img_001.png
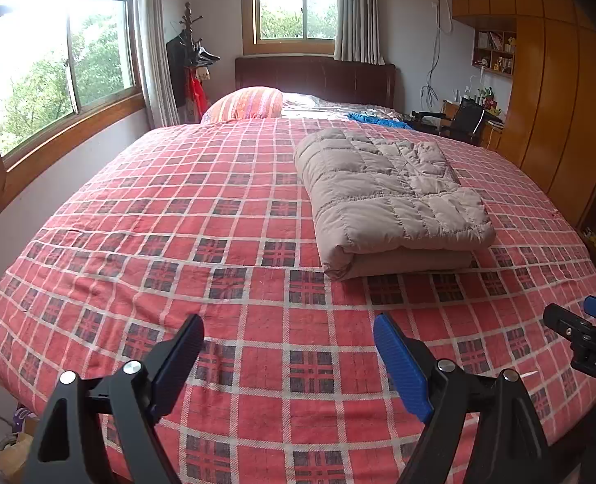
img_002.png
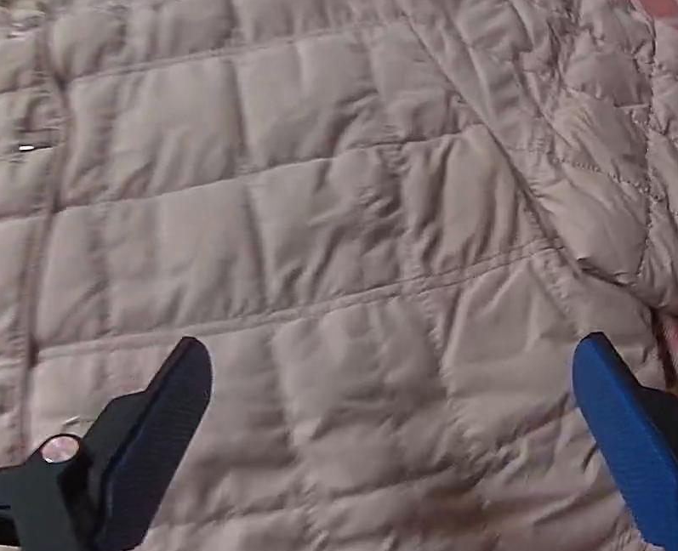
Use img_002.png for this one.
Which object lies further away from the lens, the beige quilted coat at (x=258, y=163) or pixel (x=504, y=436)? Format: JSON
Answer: {"estimate": "beige quilted coat at (x=258, y=163)"}
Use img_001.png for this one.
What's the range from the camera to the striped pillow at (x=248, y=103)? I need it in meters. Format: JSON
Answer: {"estimate_m": 1.404}
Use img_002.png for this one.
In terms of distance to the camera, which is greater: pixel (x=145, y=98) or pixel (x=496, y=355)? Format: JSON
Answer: {"estimate": "pixel (x=145, y=98)"}
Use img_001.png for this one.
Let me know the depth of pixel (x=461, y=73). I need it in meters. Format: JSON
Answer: {"estimate_m": 2.084}
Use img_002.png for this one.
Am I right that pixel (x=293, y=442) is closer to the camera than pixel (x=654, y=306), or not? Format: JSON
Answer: {"estimate": true}
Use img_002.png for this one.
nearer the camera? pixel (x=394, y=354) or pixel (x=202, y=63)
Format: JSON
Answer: {"estimate": "pixel (x=394, y=354)"}
